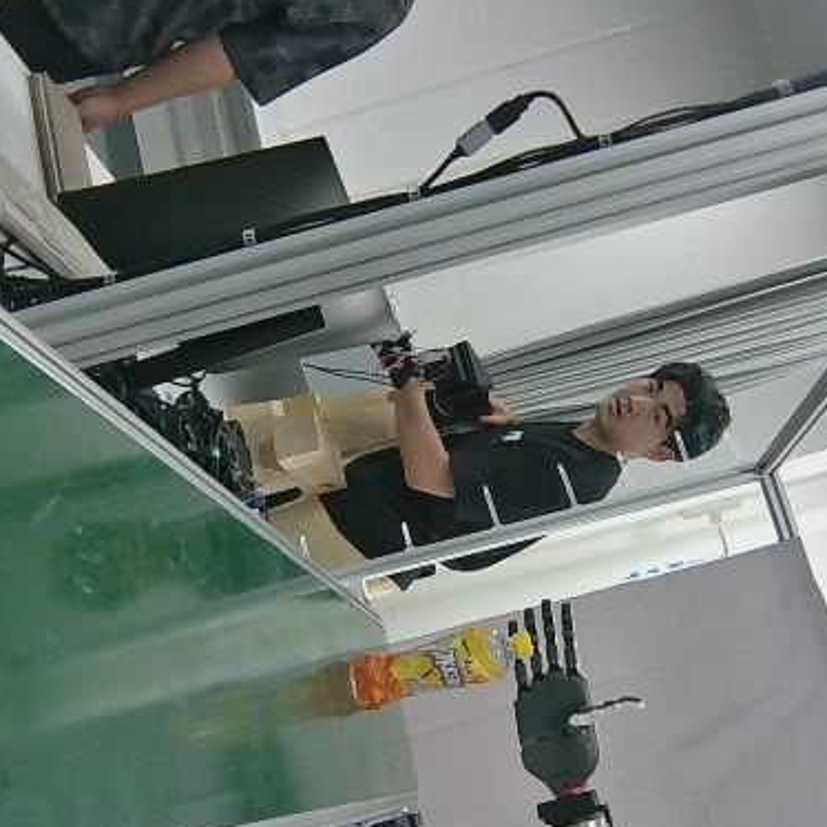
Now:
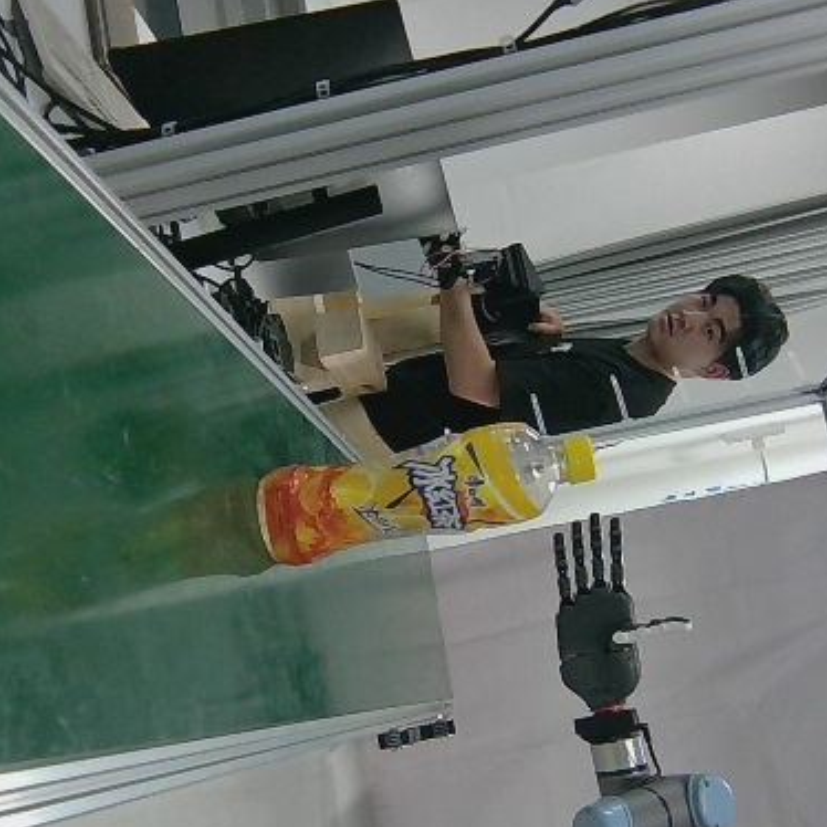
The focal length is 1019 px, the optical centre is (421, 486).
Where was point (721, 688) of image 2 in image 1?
[685, 764]
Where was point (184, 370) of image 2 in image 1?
[130, 497]
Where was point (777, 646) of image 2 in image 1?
[736, 719]
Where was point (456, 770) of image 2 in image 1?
out of view
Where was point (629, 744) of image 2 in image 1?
[591, 825]
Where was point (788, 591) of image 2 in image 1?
[742, 664]
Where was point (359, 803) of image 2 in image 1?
out of view
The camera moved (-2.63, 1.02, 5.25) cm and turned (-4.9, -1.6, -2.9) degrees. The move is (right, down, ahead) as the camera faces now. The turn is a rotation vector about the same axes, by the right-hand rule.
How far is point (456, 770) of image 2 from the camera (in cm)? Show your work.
Match in image 1: out of view, so can't triangulate
Estimated depth: about 174.7 cm
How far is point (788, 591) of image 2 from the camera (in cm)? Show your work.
Match in image 1: (742, 664)
Lens distortion: small
Corrected for the turn = (742, 664) rotated by (4.9, 1.6, 2.9) degrees = (762, 593)
Shift in x = 762 - 788 = -26 px
Pixels from centre = 762 - 421 = 341 px
Depth = (focal length * move right - pixels from centre * move ahead) / shift = (1019 * (-2.63) - 341 * 5.25) / (-26) = (-2679.97 - 1790.25) / (-26) = -4470.22 / (-26) = 171.9 cm
